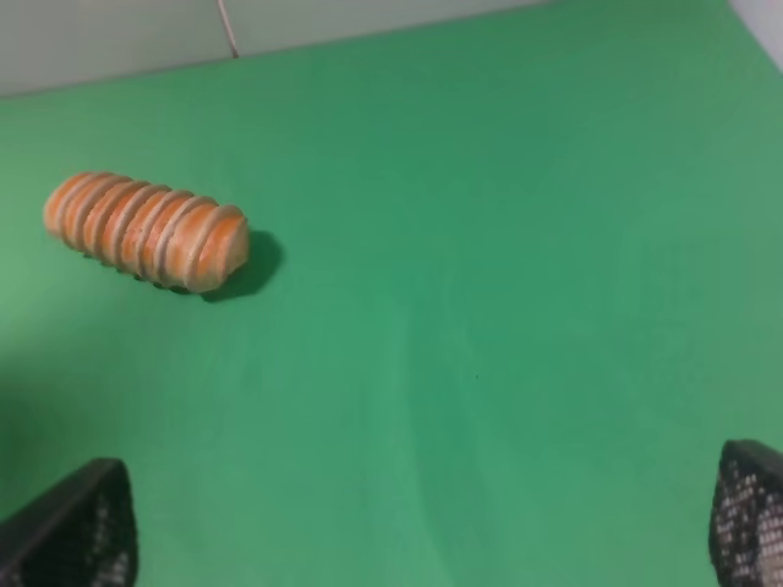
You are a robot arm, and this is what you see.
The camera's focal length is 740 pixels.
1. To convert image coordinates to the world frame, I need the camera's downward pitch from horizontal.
approx. 50°
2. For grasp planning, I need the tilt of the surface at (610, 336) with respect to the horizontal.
approx. 0°
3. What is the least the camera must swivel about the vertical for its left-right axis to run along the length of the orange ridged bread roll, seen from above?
approx. 24°
